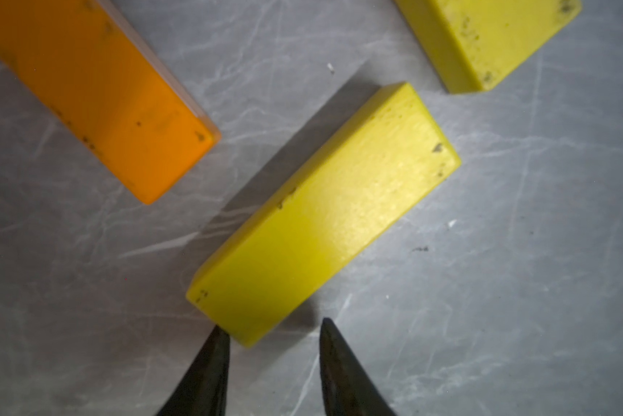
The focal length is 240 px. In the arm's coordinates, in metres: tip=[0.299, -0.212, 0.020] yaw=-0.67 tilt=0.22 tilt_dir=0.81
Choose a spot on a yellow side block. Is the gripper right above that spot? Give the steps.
Yellow side block: pixel (481, 24)
Spot straight below the gripper: (276, 322)
Gap right in the picture ≈ 0.052 m
Gap up in the picture ≈ 0.096 m
Picture right, in the arm's axes = (cos(yaw), sin(yaw)) = (cos(-0.67), sin(-0.67)) = (0.784, -0.621)
Picture up, in the arm's axes = (-sin(yaw), cos(yaw)) = (0.621, 0.784)
Move = gap right · picture right + gap up · picture up = 0.052 · (0.784, -0.621) + 0.096 · (0.621, 0.784) = (0.100, 0.043) m
Goal = tip + move = (0.299, -0.212) + (0.100, 0.043) = (0.399, -0.169) m
Length of the move = √(0.100² + 0.043²) = 0.109 m
Lined up (within 0.02 m)? 0.109 ≥ 0.02, so no
